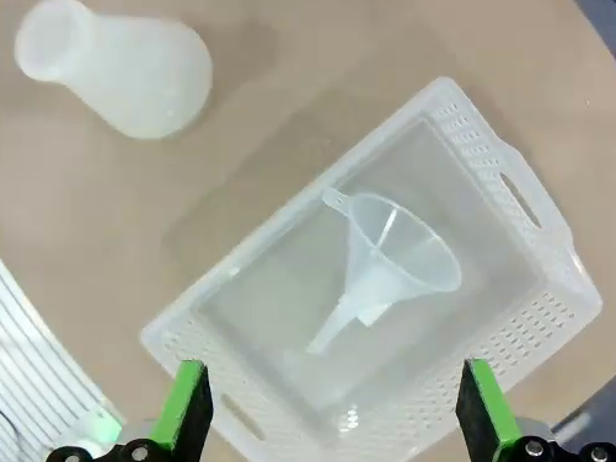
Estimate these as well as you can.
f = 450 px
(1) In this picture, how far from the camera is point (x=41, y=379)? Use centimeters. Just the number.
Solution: 56.6
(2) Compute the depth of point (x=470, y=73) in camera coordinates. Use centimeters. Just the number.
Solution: 34.0
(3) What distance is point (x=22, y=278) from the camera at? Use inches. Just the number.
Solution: 15.4
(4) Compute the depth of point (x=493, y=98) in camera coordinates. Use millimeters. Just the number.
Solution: 342
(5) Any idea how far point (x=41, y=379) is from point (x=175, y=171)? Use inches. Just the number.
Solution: 17.6
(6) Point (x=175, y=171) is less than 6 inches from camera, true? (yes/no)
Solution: no
